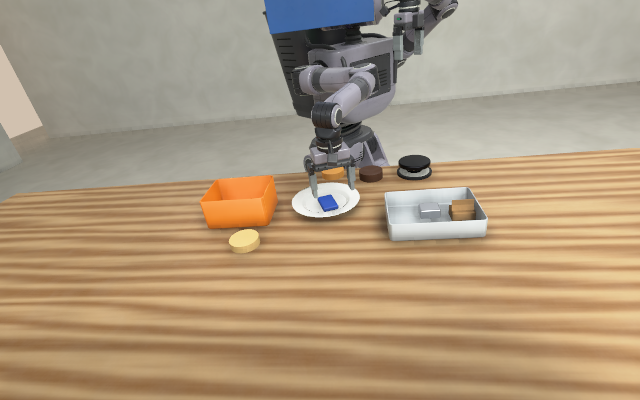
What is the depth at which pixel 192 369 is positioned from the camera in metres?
0.587

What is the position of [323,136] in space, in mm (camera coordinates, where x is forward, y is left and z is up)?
(845, -9, 155)

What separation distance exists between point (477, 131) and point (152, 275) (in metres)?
3.630

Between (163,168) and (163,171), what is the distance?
0.316 feet

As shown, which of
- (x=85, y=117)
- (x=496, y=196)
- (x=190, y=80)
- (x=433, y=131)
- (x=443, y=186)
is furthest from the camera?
(x=85, y=117)

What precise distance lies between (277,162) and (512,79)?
3.419 metres

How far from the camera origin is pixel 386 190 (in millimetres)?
1046

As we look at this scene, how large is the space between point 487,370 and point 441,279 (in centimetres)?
20.1

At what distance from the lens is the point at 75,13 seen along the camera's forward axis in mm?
4689

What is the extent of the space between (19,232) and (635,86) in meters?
6.084

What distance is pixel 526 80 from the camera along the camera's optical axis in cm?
461.5

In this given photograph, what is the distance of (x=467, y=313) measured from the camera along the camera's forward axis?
0.619 metres

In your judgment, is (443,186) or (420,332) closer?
(420,332)

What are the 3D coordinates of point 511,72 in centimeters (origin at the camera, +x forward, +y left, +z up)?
(458.2, -254.2, 169.2)

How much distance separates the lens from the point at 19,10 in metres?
4.733

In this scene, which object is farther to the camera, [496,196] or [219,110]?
[219,110]

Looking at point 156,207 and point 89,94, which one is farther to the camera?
point 89,94

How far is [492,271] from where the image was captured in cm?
70.1

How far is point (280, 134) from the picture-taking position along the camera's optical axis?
438.9cm

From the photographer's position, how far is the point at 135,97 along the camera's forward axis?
17.079ft

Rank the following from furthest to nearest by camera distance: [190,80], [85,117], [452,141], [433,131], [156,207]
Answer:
[85,117] > [190,80] > [433,131] > [452,141] > [156,207]

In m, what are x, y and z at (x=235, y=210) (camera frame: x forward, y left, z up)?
(0.932, 0.228, -0.028)

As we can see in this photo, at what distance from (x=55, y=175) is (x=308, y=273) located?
4554mm
